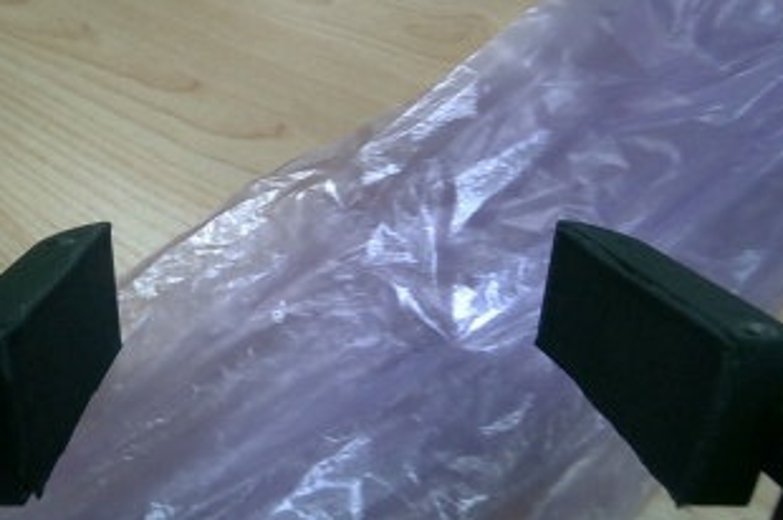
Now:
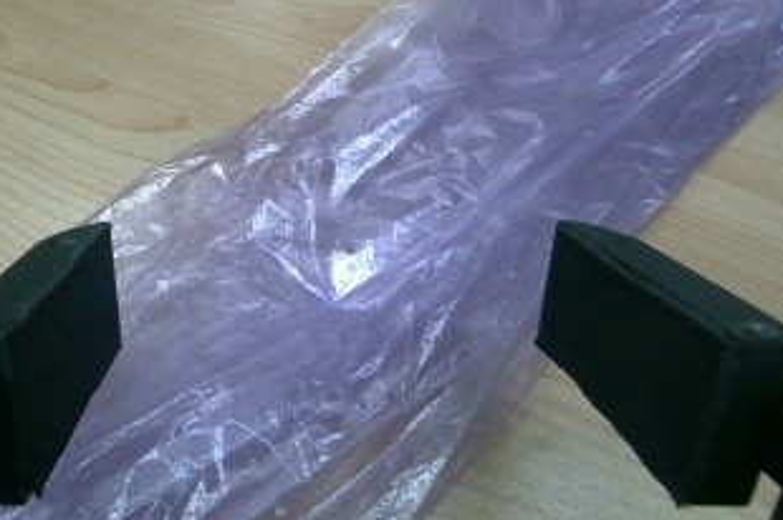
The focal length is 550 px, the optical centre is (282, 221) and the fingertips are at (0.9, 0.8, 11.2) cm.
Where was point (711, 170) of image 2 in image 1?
out of view
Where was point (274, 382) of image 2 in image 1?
[404, 430]
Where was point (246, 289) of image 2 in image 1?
[364, 322]
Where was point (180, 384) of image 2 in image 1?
[308, 428]
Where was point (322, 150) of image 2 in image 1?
[443, 172]
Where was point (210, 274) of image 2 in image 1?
[325, 304]
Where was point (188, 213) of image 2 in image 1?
[298, 233]
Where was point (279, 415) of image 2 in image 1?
[416, 469]
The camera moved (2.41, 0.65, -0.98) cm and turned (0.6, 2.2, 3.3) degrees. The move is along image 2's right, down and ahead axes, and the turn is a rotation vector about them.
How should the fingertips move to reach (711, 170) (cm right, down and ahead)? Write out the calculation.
In image 1: out of view, so can't triangulate
Depth by eye ≈ 15.0 cm
Right of the camera = (x - centre x) * depth / focal length = (711 - 282) * 15.0 / 550 = 11.7 cm
Down from the camera = (y - centre y) * depth / focal length = (170 - 221) * 15.0 / 550 = -1.4 cm
Offset = (right, down, depth) - fingertips = (11.7, -1.4, 15.0) - (0.9, 0.8, 11.2) = (10.8, -2.2, 3.8) cm
Is that point where the fingertips would close? no
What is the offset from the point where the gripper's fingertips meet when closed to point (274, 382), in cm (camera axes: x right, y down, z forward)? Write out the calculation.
In image 1: (404, 430)
Lens distortion: small
Corrected for the turn = (404, 430) rotated by (-0.6, -2.2, -3.3) degrees = (394, 428)
Shift in x = 394 - 274 = 120 px
Pixels from centre = 394 - 282 = 112 px
Depth = (focal length * move right - pixels from centre * move ahead) / shift = (550 * 2.41 - 112 * (-0.98)) / 120 = (1325.5 - (-109.76)) / 120 = 1435.26 / 120 = 12.0 cm
Right of the camera = (x - centre x) * depth / focal length = (274 - 282) * 12.0 / 550 = -0.2 cm
Down from the camera = (y - centre y) * depth / focal length = (382 - 221) * 12.0 / 550 = 3.5 cm
Offset = (right, down, depth) - fingertips = (-0.2, 3.5, 12.0) - (0.9, 0.8, 11.2) = (-1.1, 2.7, 0.8) cm
Is that point where the fingertips would close? no
